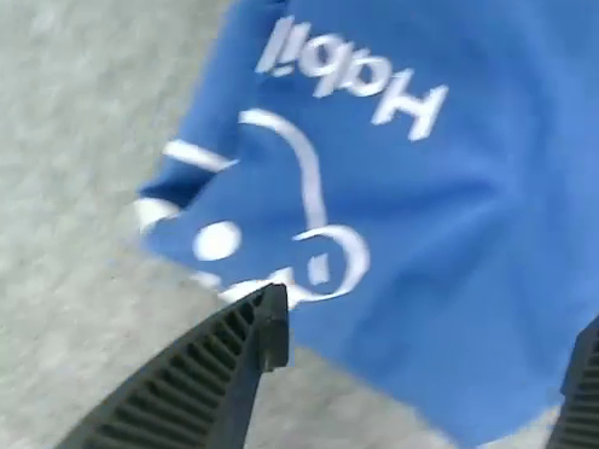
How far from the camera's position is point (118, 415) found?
9.0 centimetres

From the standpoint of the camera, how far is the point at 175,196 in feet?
0.68

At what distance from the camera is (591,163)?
19.9 cm

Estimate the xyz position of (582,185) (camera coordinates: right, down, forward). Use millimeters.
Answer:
(106, -15, 200)

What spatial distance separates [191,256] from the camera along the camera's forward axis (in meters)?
0.21

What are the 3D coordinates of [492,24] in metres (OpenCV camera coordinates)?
(0.070, -0.073, 0.194)

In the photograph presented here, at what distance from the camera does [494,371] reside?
21.1 cm

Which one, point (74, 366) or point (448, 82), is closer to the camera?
point (448, 82)

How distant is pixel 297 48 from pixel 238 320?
0.12 metres

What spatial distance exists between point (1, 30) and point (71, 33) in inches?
1.09

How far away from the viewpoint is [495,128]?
0.20m

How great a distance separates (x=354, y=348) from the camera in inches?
8.43

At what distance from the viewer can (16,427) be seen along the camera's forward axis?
0.769 ft

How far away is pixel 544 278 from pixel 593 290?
0.063 feet

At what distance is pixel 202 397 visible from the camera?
95 mm

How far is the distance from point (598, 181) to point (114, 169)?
0.18 metres

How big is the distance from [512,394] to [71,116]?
7.98 inches

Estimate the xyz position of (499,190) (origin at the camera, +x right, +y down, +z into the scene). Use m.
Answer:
(0.075, -0.013, 0.200)

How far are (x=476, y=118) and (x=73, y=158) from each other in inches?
6.13
